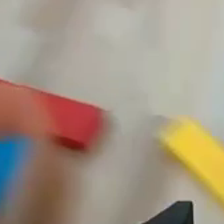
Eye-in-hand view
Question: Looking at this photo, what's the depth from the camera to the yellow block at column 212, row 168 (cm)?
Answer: about 25.9 cm

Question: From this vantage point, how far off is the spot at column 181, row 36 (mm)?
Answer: about 340 mm

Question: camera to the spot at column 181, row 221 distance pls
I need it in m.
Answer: about 0.088 m

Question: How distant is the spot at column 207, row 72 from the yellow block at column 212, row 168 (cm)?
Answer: about 8.7 cm

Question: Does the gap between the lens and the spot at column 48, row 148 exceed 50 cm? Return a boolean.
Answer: false

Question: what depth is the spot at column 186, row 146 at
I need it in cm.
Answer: about 27.1 cm

